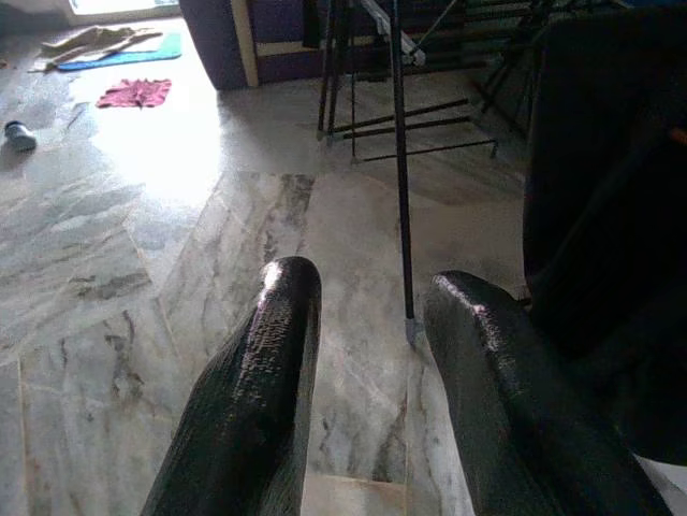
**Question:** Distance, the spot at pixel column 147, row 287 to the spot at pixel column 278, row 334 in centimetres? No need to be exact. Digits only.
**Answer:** 107

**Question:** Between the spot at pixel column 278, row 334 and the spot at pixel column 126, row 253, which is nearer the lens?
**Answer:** spot at pixel column 278, row 334

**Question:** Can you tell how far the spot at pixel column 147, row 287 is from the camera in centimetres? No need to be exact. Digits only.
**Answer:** 103

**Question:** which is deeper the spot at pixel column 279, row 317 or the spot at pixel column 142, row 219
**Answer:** spot at pixel column 142, row 219

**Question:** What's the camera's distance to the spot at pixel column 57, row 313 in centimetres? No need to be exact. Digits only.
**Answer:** 98

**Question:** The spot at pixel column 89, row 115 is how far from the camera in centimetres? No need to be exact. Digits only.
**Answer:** 156

